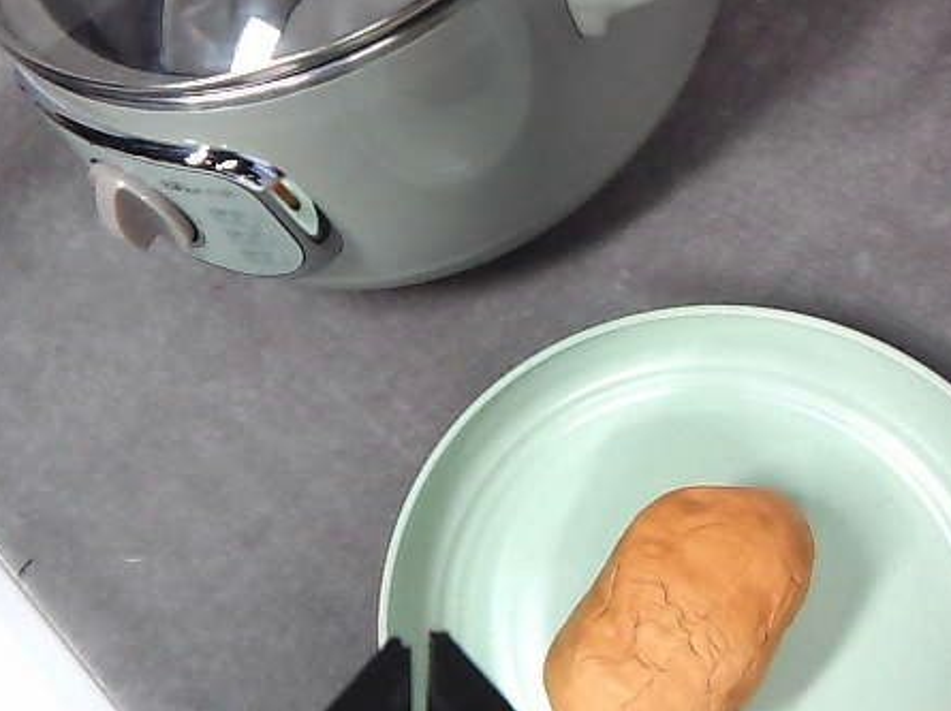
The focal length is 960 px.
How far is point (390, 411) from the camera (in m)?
0.368
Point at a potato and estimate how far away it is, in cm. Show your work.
Position in the image: (665, 648)
Edges: (602, 570), (762, 676)
Size in the image = √((762 - 602)² + (676 - 570)²) = 192 px
Real size ≈ 5.0 cm
Depth = focal length · real size / size in the image = 960 · 5.0 / 192 = 25.0 cm
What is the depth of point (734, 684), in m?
0.255
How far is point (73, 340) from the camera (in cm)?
42.8
